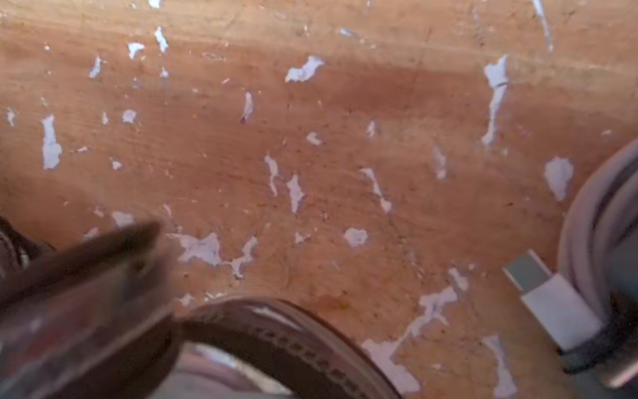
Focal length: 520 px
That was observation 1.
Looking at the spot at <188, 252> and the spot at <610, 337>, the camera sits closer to the spot at <610, 337>.
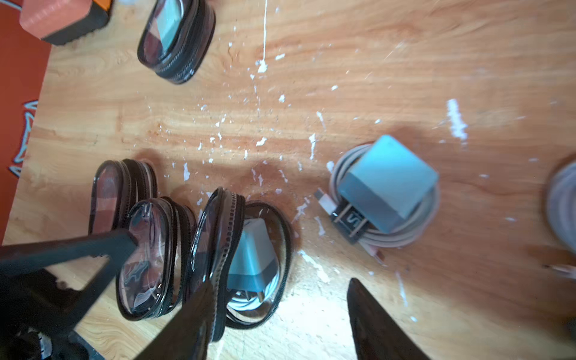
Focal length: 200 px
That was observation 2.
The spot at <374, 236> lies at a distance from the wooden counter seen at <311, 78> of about fourteen centimetres.
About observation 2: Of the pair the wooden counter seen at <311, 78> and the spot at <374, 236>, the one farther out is the wooden counter seen at <311, 78>.
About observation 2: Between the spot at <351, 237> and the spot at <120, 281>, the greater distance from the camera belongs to the spot at <120, 281>.
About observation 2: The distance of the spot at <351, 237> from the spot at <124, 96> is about thirty-seven centimetres.
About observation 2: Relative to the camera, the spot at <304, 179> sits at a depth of eighteen centimetres.
